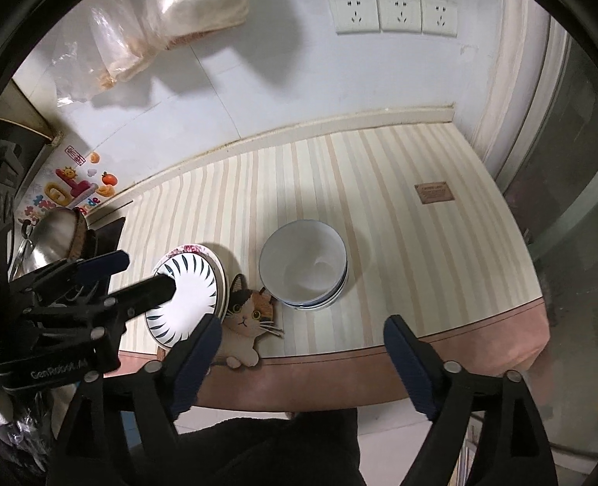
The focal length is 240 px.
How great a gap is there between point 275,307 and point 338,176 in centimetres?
27.8

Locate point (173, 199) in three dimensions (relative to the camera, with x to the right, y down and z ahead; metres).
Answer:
(-0.333, -0.117, 0.568)

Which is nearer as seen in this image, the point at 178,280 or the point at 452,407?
the point at 452,407

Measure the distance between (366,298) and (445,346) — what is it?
147mm

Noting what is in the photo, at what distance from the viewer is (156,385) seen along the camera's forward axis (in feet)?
0.19

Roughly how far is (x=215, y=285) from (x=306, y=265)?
0.15 meters

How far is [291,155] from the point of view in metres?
0.53

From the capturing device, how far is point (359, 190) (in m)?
0.44

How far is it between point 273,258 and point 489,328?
36.1 centimetres

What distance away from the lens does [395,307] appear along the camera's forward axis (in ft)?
1.08

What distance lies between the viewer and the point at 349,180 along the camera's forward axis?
1.498 ft

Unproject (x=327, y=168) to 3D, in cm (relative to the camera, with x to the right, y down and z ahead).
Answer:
(6.0, -15.8, 48.5)

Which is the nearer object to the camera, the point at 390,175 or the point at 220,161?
the point at 390,175

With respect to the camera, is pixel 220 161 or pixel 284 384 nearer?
pixel 284 384

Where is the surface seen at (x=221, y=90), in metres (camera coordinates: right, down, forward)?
(-0.161, -0.320, 0.410)

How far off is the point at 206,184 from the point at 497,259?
0.65m

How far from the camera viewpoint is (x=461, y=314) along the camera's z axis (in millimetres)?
294

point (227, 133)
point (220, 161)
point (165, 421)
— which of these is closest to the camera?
point (165, 421)

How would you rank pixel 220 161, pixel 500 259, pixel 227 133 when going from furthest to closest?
pixel 220 161, pixel 227 133, pixel 500 259

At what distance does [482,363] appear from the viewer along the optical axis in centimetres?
24.8

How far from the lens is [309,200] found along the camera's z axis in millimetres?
457

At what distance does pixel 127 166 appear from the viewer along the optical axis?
0.54m

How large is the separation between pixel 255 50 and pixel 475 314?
59.4 cm
